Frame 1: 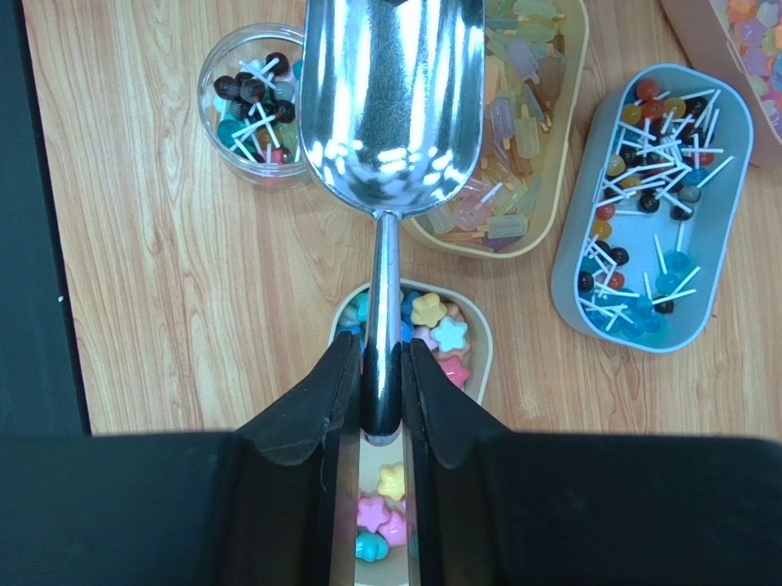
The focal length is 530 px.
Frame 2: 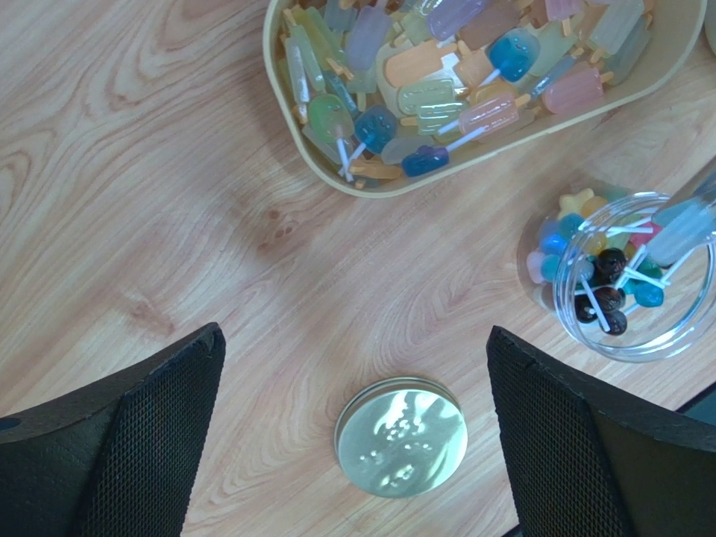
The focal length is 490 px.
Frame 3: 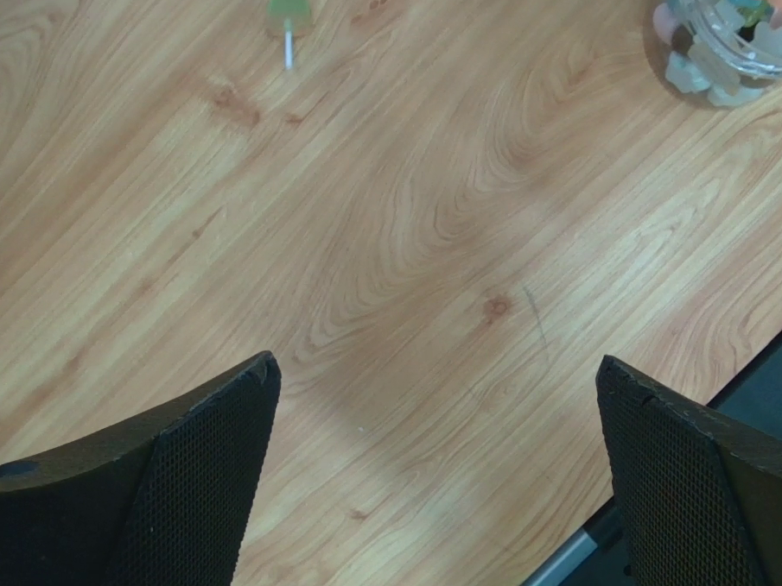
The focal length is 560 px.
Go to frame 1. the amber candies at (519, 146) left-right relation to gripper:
right
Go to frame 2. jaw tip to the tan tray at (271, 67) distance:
5.4 inches
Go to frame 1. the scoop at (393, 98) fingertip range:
2.9 inches
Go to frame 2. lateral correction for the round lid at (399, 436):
right
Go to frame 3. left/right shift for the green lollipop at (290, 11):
3.0 inches to the left
